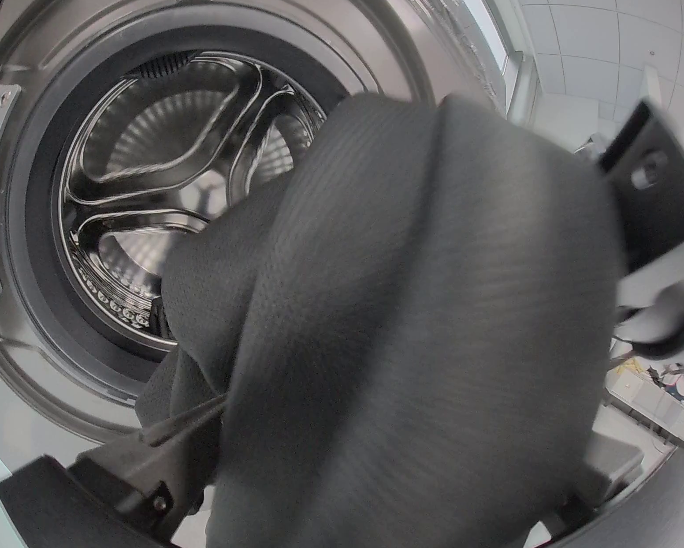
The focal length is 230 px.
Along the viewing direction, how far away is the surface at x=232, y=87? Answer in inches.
12.4 in
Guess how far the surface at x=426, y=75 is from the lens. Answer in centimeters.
17.0 cm
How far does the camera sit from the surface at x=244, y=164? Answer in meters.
0.367 m
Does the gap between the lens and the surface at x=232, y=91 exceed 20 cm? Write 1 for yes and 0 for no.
1
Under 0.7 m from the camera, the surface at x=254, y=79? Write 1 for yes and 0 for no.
1
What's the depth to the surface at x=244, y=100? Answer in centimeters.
32.9 cm
